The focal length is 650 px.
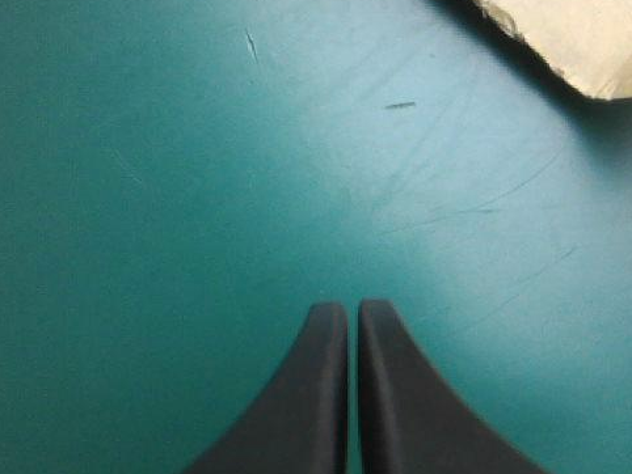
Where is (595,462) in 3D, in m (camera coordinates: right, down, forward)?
(0.077, 0.062, 0.184)

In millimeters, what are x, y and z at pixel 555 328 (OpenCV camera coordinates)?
(68, 26, 187)

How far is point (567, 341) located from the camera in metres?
0.186

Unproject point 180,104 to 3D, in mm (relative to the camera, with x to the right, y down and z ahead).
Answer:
(-42, -41, 200)

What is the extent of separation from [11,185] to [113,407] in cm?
7.4

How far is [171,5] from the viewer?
20.2 cm

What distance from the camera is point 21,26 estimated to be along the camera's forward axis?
0.205 meters

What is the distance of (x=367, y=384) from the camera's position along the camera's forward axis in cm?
9.6

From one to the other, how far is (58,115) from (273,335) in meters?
0.095

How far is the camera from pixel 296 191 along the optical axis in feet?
0.641

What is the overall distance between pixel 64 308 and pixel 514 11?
0.526 ft

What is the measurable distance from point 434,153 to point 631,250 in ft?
0.206

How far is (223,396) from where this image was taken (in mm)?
194

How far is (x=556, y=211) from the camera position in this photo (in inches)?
7.41

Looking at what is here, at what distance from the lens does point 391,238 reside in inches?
7.56

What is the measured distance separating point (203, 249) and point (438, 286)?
2.77 inches

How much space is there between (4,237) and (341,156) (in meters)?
0.104

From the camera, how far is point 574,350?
186 mm
